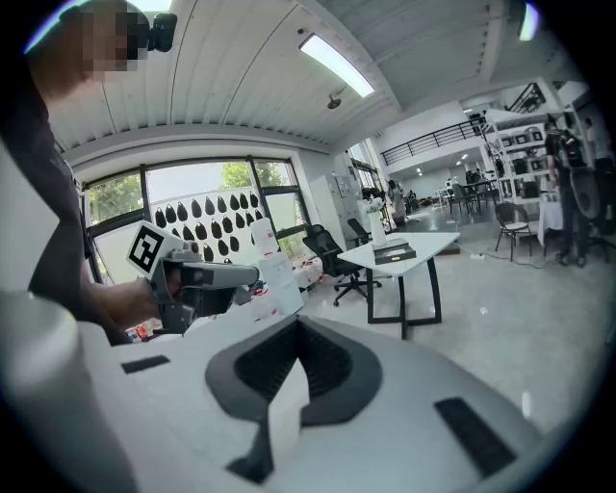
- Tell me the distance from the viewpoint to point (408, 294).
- 1436 millimetres
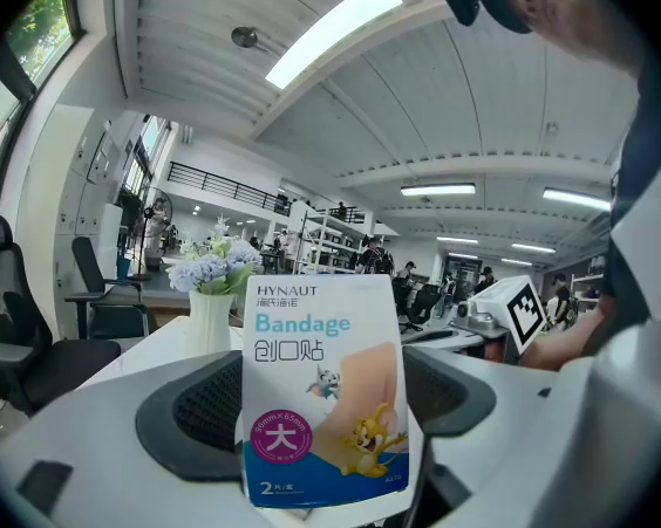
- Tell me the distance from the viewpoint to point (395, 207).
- 4623 millimetres
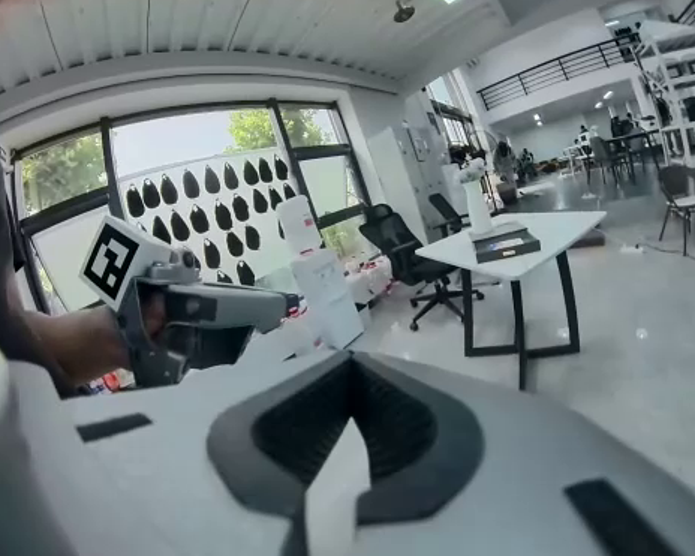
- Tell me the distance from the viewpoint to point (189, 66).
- 1161 millimetres
